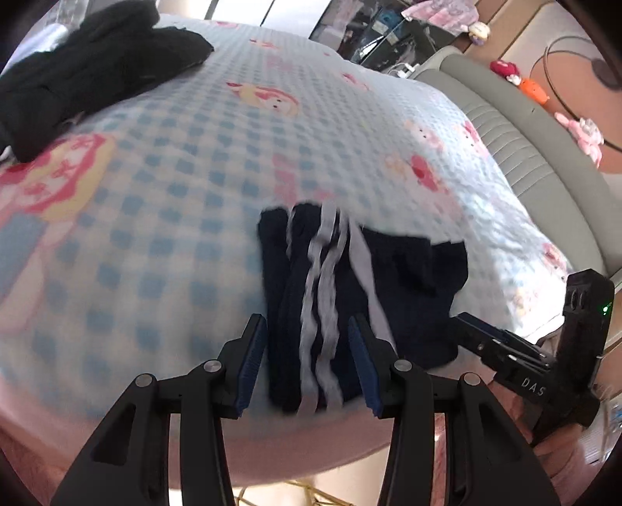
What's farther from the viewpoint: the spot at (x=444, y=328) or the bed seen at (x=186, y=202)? The spot at (x=444, y=328)
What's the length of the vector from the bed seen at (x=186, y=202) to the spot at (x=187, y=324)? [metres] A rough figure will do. Approximately 0.09 metres
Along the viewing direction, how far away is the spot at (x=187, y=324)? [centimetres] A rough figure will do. Approximately 11 centimetres
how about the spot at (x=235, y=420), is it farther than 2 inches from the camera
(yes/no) Yes
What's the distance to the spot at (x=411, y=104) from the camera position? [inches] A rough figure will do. Approximately 27 inches
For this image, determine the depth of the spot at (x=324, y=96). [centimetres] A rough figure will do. Approximately 42 centimetres
